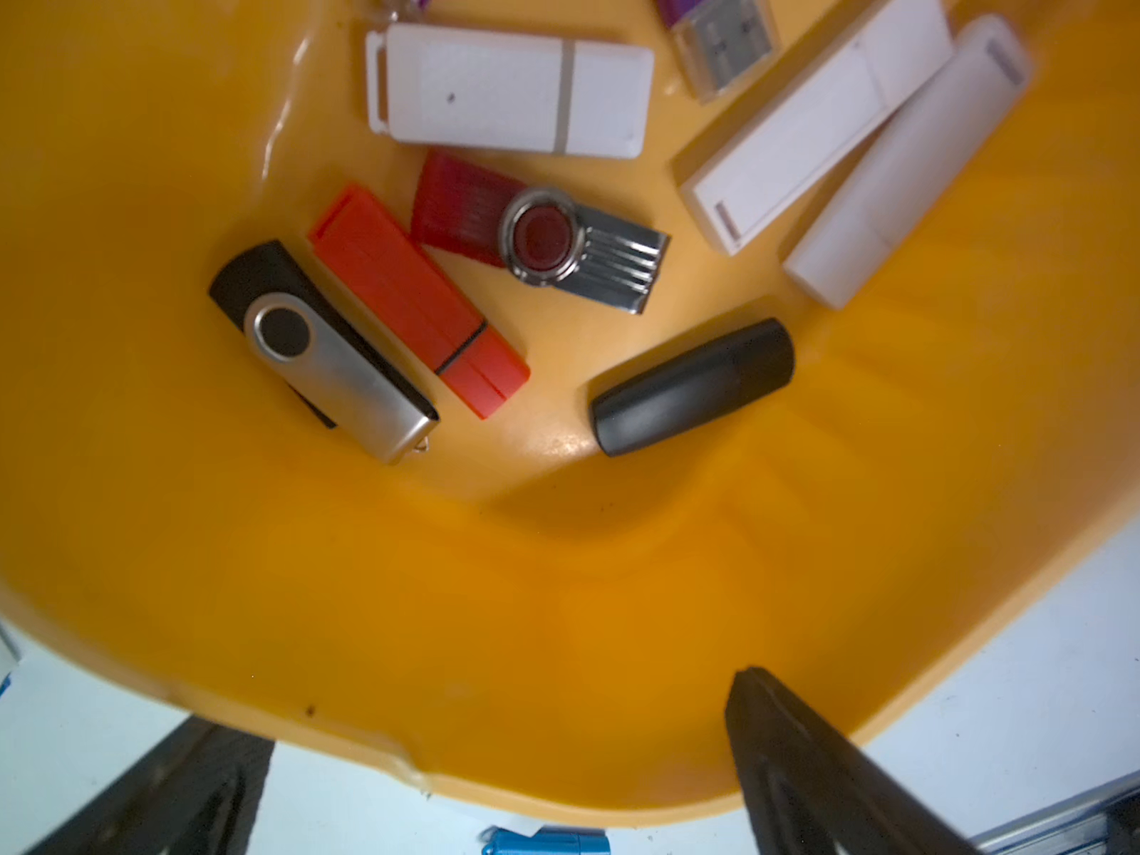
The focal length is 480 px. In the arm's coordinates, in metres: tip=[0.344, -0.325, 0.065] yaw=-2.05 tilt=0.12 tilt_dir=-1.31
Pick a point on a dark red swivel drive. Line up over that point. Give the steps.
Dark red swivel drive: at (541, 231)
Where the gripper would land: (497, 577)
Offset right in the picture ≈ 0.011 m
Offset up in the picture ≈ 0.079 m
Picture right, in the arm's axes = (cos(yaw), sin(yaw)) = (cos(-2.05), sin(-2.05)) = (-0.461, -0.887)
Picture up, in the arm's axes = (-sin(yaw), cos(yaw)) = (0.887, -0.461)
Move = offset right × picture right + offset up × picture up = 0.011 × (-0.461, -0.887) + 0.079 × (0.887, -0.461) = (0.065, -0.046) m
Target = tip + move = (0.344, -0.325) + (0.065, -0.046) = (0.409, -0.371) m
Distance to move = √(0.065² + (-0.046)²) = 0.080 m
Lined up to begin with (within 0.02 m)? 0.080 ≥ 0.02, so no
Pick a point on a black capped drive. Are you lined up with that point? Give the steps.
Black capped drive: at (692, 385)
Where the gripper would land: (497, 577)
Offset right in the picture ≈ 0.052 m
Offset up in the picture ≈ 0.044 m
Picture right, in the arm's axes = (cos(yaw), sin(yaw)) = (cos(-2.05), sin(-2.05)) = (-0.461, -0.887)
Picture up, in the arm's axes = (-sin(yaw), cos(yaw)) = (0.887, -0.461)
Move = offset right × picture right + offset up × picture up = 0.052 × (-0.461, -0.887) + 0.044 × (0.887, -0.461) = (0.015, -0.066) m
Target = tip + move = (0.344, -0.325) + (0.015, -0.066) = (0.359, -0.391) m
Distance to move = √(0.015² + (-0.066)²) = 0.068 m
Lined up (within 0.02 m)? 0.068 ≥ 0.02, so no
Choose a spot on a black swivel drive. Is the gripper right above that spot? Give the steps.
Black swivel drive: at (321, 350)
Where the gripper would land: (497, 577)
Offset right in the picture ≈ -0.038 m
Offset up in the picture ≈ 0.056 m
Picture right, in the arm's axes = (cos(yaw), sin(yaw)) = (cos(-2.05), sin(-2.05)) = (-0.461, -0.887)
Picture up, in the arm's axes = (-sin(yaw), cos(yaw)) = (0.887, -0.461)
Move = offset right × picture right + offset up × picture up = -0.038 × (-0.461, -0.887) + 0.056 × (0.887, -0.461) = (0.067, 0.008) m
Target = tip + move = (0.344, -0.325) + (0.067, 0.008) = (0.411, -0.317) m
Distance to move = √(0.067² + 0.008²) = 0.067 m
Lined up (within 0.02 m)? 0.067 ≥ 0.02, so no
